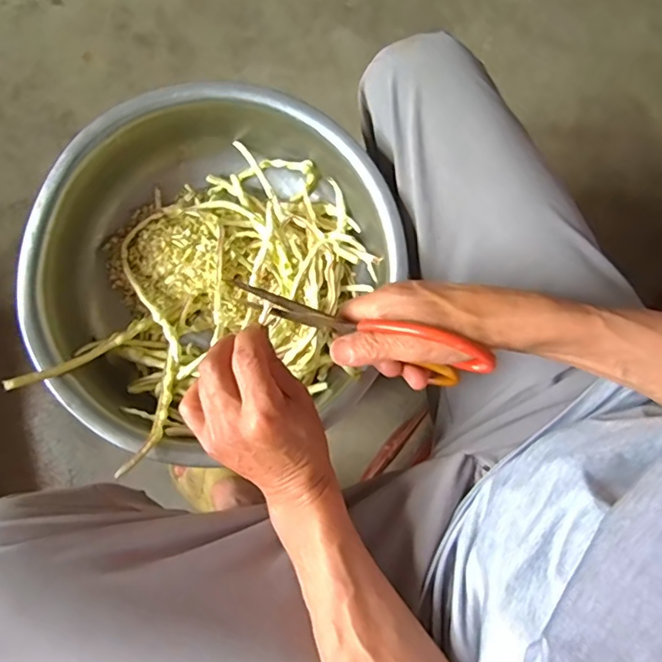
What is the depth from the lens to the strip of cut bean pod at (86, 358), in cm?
48.0
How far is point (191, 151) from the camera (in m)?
0.451
